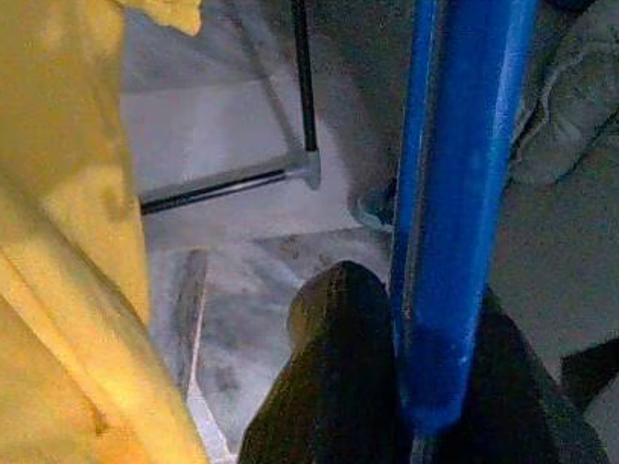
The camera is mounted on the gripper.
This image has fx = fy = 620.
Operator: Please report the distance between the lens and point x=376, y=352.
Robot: Approximately 6.9 cm.
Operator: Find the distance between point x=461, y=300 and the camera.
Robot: The camera is 5.7 cm from point x=461, y=300.
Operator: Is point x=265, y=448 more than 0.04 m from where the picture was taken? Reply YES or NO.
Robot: YES.
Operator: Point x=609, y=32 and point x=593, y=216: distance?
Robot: 16.6 cm
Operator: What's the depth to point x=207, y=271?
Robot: Estimated at 86.4 cm.
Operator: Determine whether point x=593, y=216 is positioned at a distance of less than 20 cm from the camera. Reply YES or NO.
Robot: NO.
